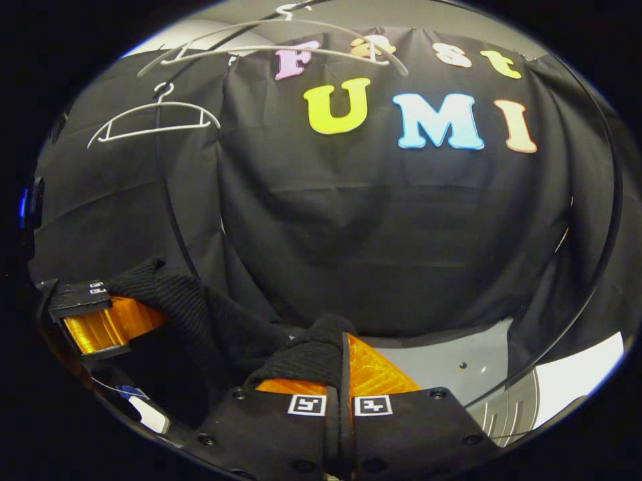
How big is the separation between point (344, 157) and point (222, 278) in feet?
2.780

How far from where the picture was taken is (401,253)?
31.71 inches

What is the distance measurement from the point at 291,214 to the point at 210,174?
0.469 metres

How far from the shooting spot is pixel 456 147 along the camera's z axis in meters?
0.621

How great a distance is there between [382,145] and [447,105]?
362 millimetres

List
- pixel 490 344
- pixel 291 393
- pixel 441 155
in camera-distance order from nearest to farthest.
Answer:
pixel 291 393 < pixel 441 155 < pixel 490 344

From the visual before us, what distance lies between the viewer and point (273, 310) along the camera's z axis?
1.128m

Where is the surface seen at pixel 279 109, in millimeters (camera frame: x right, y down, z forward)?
(-201, -672, 792)

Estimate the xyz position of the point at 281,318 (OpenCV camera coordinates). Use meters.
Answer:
(-0.231, 0.506, 1.136)

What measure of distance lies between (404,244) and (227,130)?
1024 mm

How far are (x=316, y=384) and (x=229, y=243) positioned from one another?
1035 millimetres

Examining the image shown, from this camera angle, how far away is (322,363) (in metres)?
0.093

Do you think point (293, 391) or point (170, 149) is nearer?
point (293, 391)

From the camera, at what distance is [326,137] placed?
2.539 ft

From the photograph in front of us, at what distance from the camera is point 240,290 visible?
1048 mm

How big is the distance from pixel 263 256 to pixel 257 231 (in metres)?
0.143

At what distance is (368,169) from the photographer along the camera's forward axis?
0.759m

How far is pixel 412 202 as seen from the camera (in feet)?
2.426

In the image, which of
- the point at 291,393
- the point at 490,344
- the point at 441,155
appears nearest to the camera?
the point at 291,393

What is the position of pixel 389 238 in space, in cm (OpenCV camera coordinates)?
(26.6, -1.1, 80.1)

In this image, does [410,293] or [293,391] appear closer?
[293,391]

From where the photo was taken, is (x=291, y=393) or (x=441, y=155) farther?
(x=441, y=155)

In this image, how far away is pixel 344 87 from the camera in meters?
0.695
